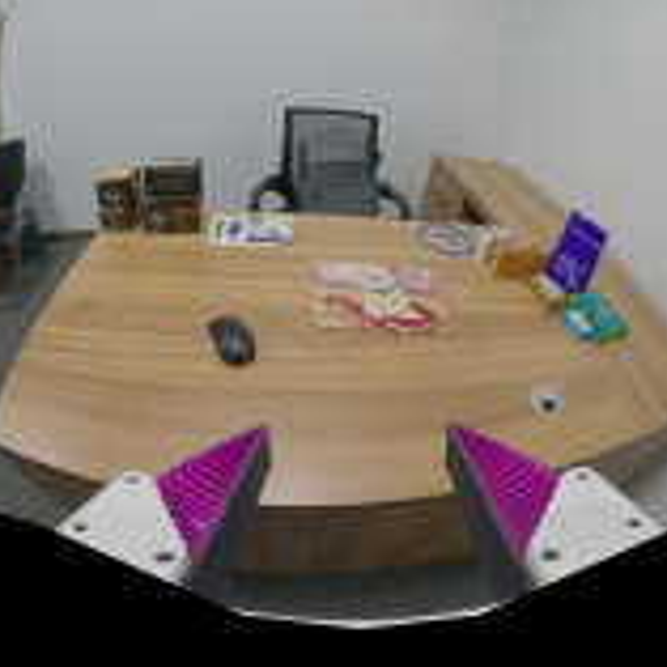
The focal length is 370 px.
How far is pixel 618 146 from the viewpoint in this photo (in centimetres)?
93.2

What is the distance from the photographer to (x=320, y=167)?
138.6 cm

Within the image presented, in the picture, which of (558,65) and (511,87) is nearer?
(558,65)

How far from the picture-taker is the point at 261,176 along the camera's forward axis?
6.310 feet

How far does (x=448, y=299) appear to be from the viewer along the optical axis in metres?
0.74

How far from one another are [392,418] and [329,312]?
236 mm

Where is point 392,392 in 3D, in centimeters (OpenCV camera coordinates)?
(8.9, 9.2, 55.9)

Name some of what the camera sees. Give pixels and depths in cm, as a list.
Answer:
- big wooden tabletop [184,414]: 48.8 cm
- black chair [329,159]: 138.7 cm
- paper [375,303]: 70.5 cm
- mouse [231,341]: 56.0 cm
- desk [142,392]: 49.9 cm
- purple box [579,248]: 75.0 cm

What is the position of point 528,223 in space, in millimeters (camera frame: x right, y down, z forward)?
(660, -363, 1096)

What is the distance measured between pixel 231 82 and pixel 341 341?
166.4cm

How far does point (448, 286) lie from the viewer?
30.33 inches

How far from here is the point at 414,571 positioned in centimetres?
98.8

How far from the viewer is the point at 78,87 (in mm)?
1355

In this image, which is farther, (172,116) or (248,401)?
(172,116)

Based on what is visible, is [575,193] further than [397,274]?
Yes

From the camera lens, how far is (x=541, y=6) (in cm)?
105.8

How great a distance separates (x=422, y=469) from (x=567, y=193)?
143.2 cm

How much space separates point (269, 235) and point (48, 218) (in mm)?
2150
